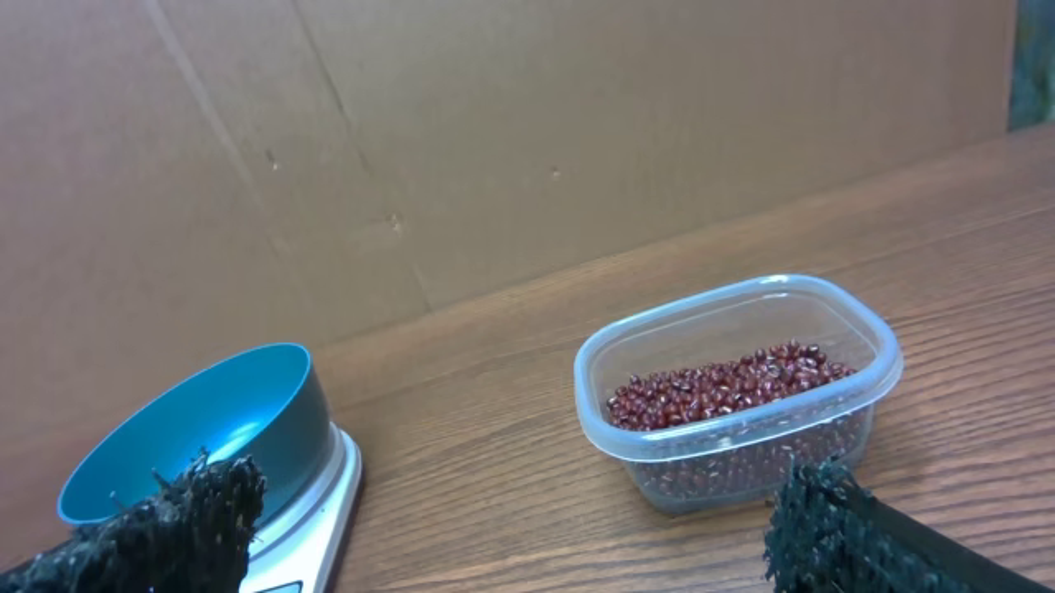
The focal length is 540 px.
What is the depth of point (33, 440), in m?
0.730
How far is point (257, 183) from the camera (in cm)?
59.9
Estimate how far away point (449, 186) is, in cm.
59.7
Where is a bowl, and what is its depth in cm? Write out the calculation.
Pixel: (716, 462)
Edge pixels: (589, 439), (897, 343)
Apparent size = √((897 - 589)² + (439 - 343)²) = 323 px
Physical size ≈ 15.1 cm
Depth = focal length × physical size / apparent size = 540 × 15.1 / 323 = 25.2 cm
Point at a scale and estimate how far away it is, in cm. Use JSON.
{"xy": [294, 549], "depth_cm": 33.8}
